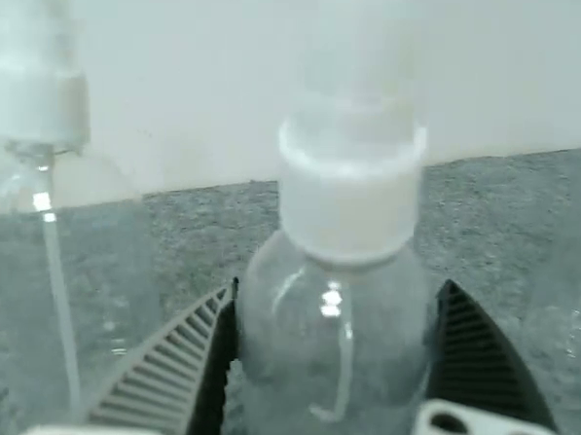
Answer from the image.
In this picture, how far from the camera is pixel (468, 380) in mm? No need to be exact.
Answer: 81
Camera-to-pixel (488, 352) range in mm? No need to be exact.
Answer: 87
Pixel (183, 359) or pixel (115, 39): which one is nearer the camera?
Answer: pixel (183, 359)
Find the distance between pixel (465, 382) and the camera. Use mm. No need to be exact.
Answer: 81
Determine whether pixel (336, 278) is positioned at a distance of less than 140 millimeters from the camera. True or false?
Answer: True
